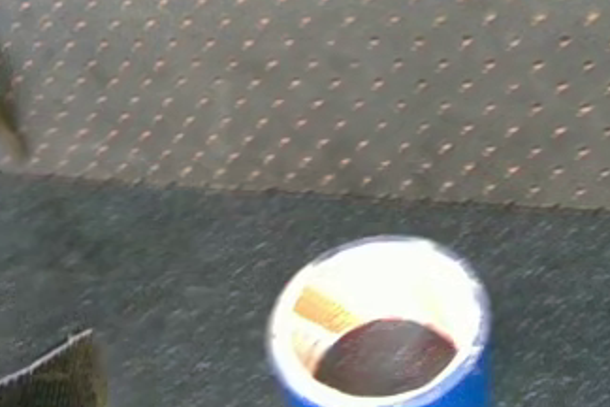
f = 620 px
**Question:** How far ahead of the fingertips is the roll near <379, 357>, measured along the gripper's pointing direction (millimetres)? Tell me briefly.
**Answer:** 138 mm along the approach axis.

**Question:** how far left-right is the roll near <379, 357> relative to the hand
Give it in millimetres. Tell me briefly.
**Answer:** I'd say 8 mm left.

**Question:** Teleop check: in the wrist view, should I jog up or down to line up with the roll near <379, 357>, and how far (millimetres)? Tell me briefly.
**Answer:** The roll near <379, 357> is 153 mm down.

